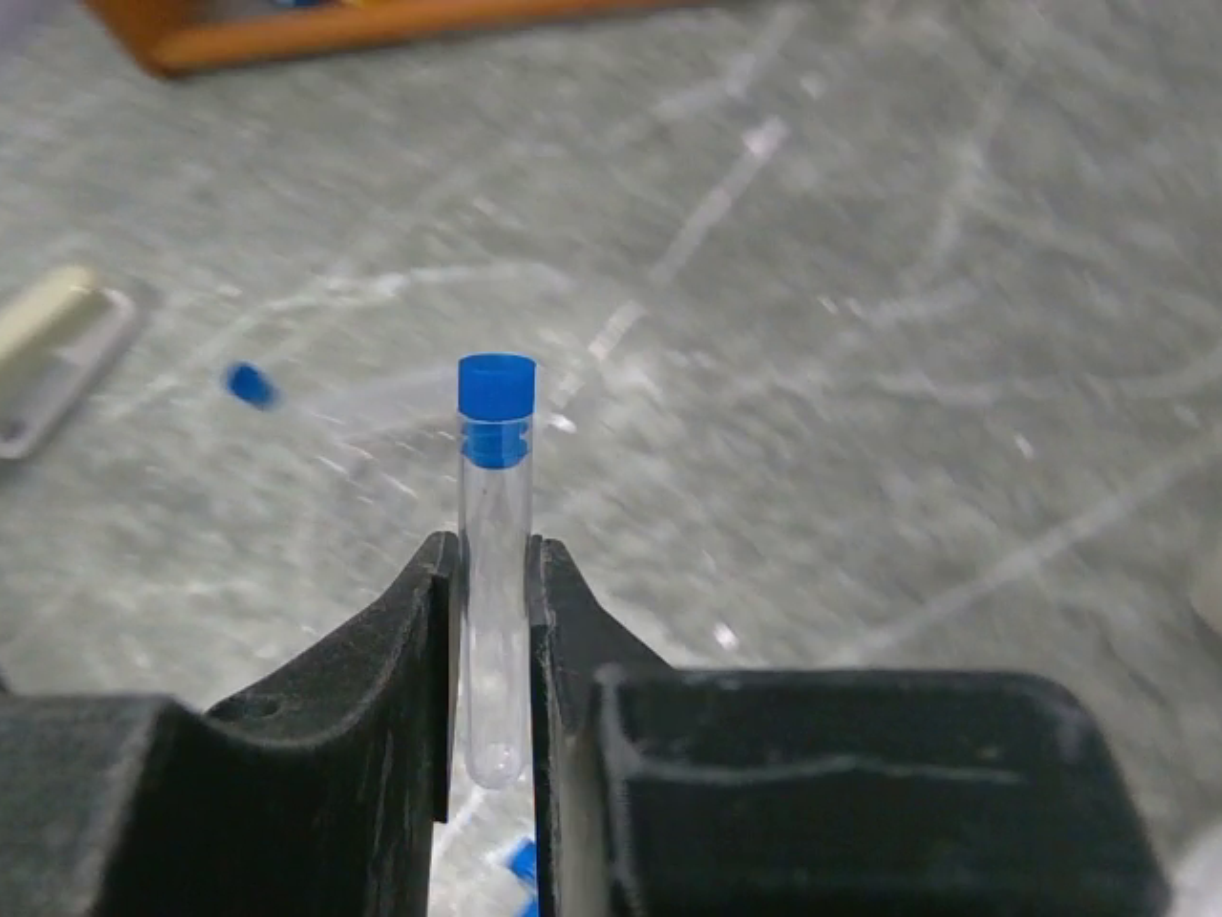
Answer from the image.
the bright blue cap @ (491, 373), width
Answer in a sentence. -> Edge to edge, the bright blue cap @ (491, 373) spans 12 mm.
